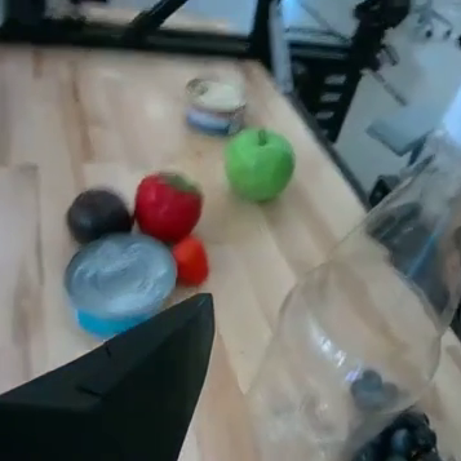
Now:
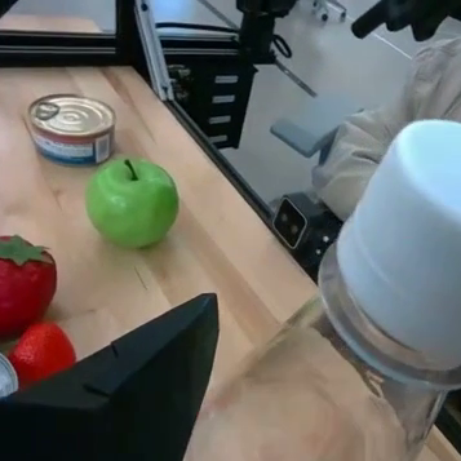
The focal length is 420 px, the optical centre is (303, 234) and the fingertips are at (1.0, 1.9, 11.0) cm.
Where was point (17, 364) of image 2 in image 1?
[176, 259]
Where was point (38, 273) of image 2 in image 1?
[193, 200]
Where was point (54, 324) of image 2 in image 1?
[199, 240]
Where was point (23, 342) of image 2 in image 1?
[179, 247]
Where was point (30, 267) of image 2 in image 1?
[188, 195]
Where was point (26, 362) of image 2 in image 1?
[180, 260]
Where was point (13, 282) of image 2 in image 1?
[176, 203]
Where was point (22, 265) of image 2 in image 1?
[183, 192]
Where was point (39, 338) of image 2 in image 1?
[188, 247]
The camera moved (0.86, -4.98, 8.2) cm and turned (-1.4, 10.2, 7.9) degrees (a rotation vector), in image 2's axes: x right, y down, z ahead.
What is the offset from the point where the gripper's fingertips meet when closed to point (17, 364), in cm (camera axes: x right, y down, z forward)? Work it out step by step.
Same point in image 1: (176, 259)
Lens distortion: small
With the camera's turn undone = (176, 259) rotated by (1.4, -10.2, -7.9) degrees = (94, 274)
Parallax in y = 274 - 364 = -90 px
Pixels from centre = 274 - 234 = 40 px
Depth = (focal length · move down - pixels from centre · move ahead) / parallax = (420 · (-4.98) - 40 · 8.2) / (-90) = (-2091.6 - 328) / (-90) = -2419.6 / (-90) = 26.9 cm
Right of the camera ≈ -18.6 cm
Down from the camera ≈ 8.4 cm
From the fingertips = (right, down, depth) - fingertips = (-18.6, 8.4, 26.9) - (1.0, 1.9, 11.0) = (-19.6, 6.5, 15.9) cm
Is that point where the fingertips would close? no
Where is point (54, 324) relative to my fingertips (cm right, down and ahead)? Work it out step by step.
Same point in image 1: (199, 240)
Lens distortion: small
With the camera's turn undone = (199, 240) rotated by (1.4, -10.2, -7.9) degrees = (117, 250)
Parallax in y = 250 - 324 = -74 px
Pixels from centre = 250 - 234 = 16 px
Depth = (focal length · move down - pixels from centre · move ahead) / parallax = (420 · (-4.98) - 16 · 8.2) / (-74) = (-2091.6 - 131.2) / (-74) = -2222.8 / (-74) = 30.0 cm
Right of the camera = (x - centre x) · depth / focal length = (54 - 303) · 30.0 / 420 = -17.8 cm
Down from the camera = (y - centre y) · depth / focal length = (324 - 234) · 30.0 / 420 = 6.4 cm
From the fingertips = (right, down, depth) - fingertips = (-17.8, 6.4, 30.0) - (1.0, 1.9, 11.0) = (-18.8, 4.5, 19.0) cm
Is that point where the fingertips would close? no
